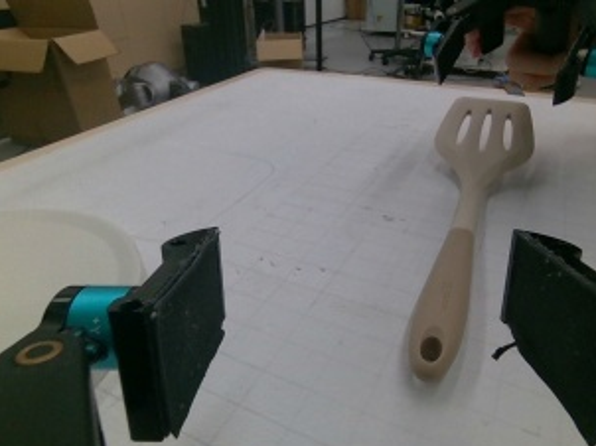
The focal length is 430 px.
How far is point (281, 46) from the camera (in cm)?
268.0
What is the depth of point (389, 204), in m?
0.318
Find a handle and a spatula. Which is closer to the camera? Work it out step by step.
Handle: at (439, 316), depth ≈ 19.3 cm
Spatula: at (480, 156), depth ≈ 34.0 cm
Compare the depths: 19.3 < 34.0
Closer: handle
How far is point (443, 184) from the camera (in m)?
0.344
